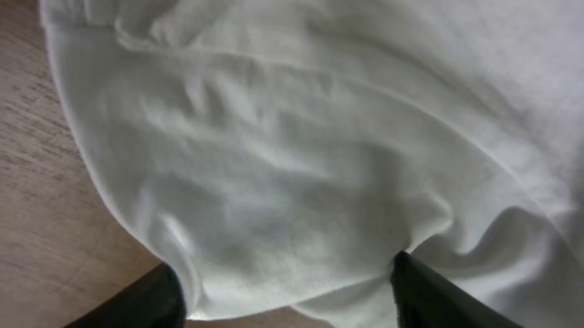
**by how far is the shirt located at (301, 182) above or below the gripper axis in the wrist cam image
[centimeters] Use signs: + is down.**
-2.4

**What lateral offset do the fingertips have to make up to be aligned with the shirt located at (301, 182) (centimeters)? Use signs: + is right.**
0.4

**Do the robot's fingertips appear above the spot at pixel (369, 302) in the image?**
yes

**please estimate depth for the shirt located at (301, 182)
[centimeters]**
9.7

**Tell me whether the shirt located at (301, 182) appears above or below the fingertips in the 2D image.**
above

